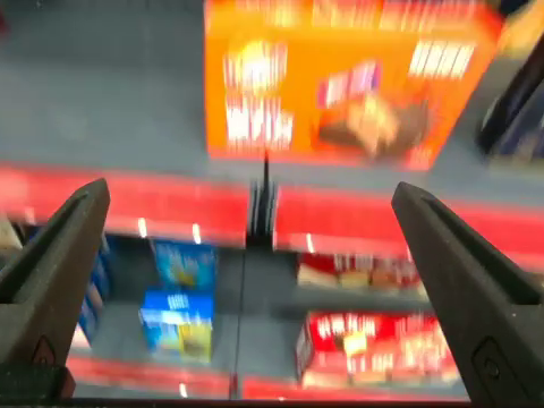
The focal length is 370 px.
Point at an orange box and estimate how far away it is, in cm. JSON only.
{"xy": [343, 77], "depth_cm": 21.0}
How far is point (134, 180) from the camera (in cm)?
23.0
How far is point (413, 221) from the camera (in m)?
0.111
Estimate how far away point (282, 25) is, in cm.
19.2
